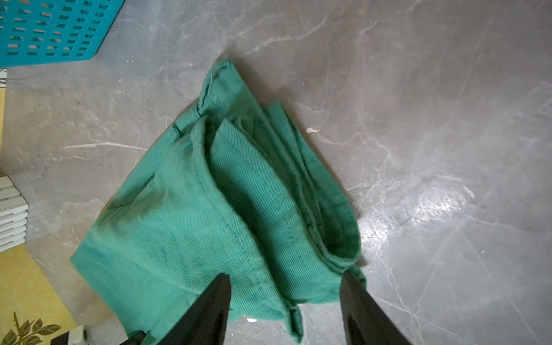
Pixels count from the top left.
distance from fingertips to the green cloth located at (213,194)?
About 86 millimetres straight-line.

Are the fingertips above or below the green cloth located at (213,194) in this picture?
The fingertips appear below the green cloth located at (213,194) in the picture.

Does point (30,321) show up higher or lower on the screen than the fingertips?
Point (30,321) is lower in the camera image.

